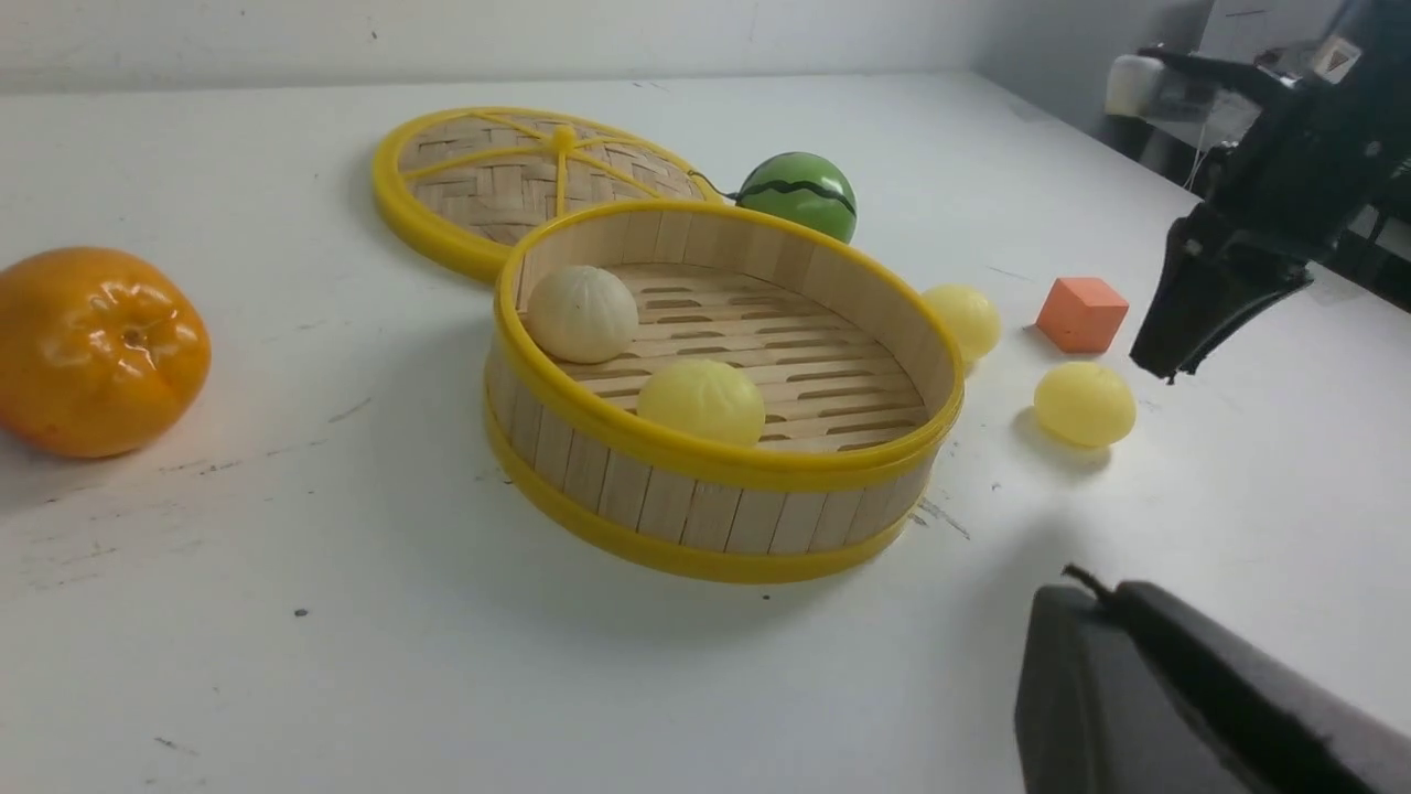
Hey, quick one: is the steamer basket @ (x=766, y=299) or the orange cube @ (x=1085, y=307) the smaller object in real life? The orange cube
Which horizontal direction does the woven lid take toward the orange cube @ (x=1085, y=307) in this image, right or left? Right
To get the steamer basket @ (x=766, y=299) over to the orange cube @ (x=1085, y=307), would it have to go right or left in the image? Right
